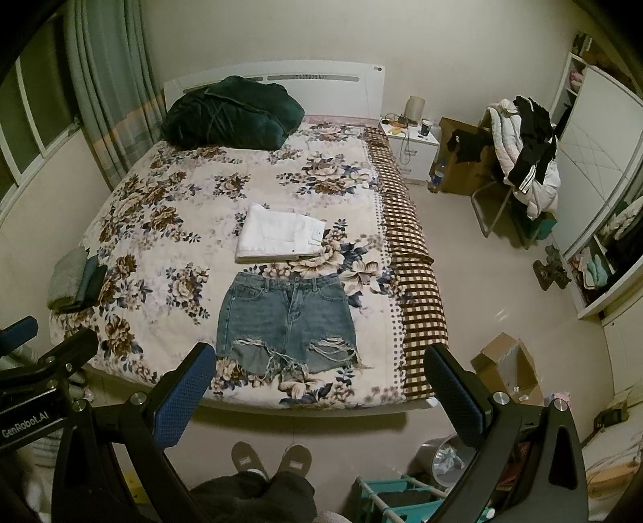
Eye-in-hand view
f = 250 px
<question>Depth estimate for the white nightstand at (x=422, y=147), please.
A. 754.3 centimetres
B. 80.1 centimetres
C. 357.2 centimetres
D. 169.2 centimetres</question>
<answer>D</answer>
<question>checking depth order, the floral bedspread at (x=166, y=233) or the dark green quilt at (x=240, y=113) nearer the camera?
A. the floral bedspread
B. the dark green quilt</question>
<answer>A</answer>
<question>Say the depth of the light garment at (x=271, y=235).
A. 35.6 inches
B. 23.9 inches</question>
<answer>A</answer>
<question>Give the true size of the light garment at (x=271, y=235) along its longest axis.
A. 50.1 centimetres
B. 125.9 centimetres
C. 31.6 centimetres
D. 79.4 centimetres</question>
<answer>C</answer>
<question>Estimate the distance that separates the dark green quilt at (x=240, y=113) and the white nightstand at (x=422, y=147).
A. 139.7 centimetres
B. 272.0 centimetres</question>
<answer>A</answer>
